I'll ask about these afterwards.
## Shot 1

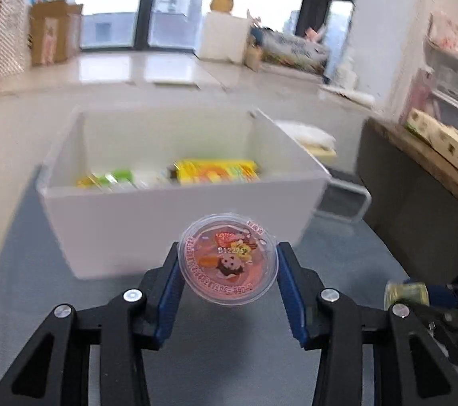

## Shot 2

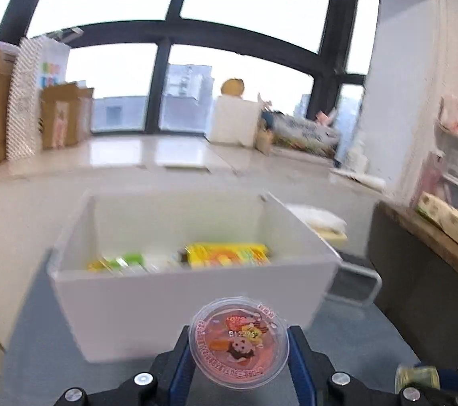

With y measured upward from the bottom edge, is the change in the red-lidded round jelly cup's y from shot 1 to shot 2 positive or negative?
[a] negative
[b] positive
[a]
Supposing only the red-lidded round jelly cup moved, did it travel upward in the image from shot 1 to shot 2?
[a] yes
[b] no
[b]
